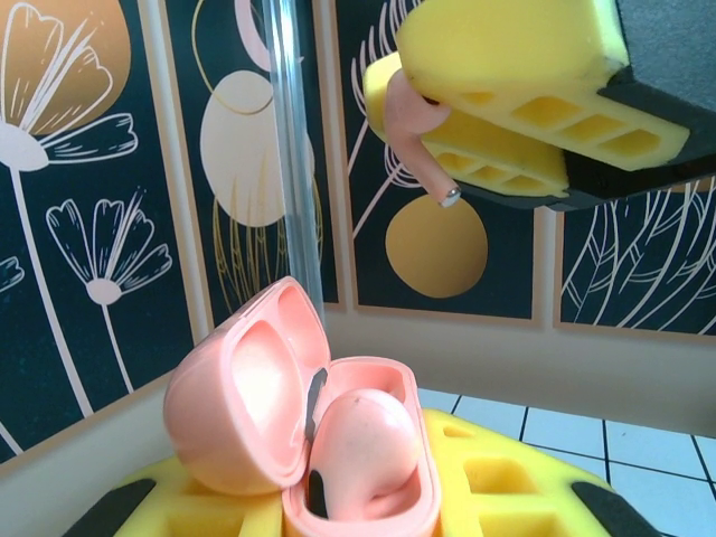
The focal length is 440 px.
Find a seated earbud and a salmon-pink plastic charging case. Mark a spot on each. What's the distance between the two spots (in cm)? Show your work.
Seated earbud: pixel (366, 442), depth ≈ 5.9 cm
Salmon-pink plastic charging case: pixel (247, 399), depth ≈ 6.4 cm
Difference in the image plane ≈ 1.8 cm
Depth difference = 6.4 - 5.9 = 0.5 cm
Total distance = √(difference in the image plane² + depth difference²) = √(1.8² + 0.5²) = 1.9 cm
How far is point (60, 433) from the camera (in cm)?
47.5
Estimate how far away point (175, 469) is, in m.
0.070
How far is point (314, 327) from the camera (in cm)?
10.2
